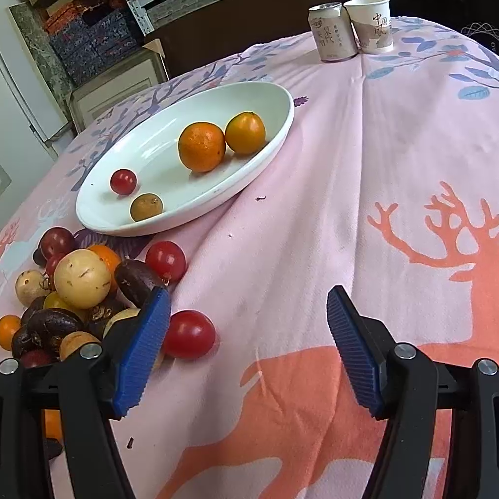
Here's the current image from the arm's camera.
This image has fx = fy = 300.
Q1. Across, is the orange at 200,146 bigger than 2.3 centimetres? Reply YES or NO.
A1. YES

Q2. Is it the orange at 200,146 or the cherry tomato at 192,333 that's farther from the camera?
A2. the orange

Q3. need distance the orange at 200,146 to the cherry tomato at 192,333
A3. about 16.7 centimetres

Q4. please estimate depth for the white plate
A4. about 38.1 centimetres

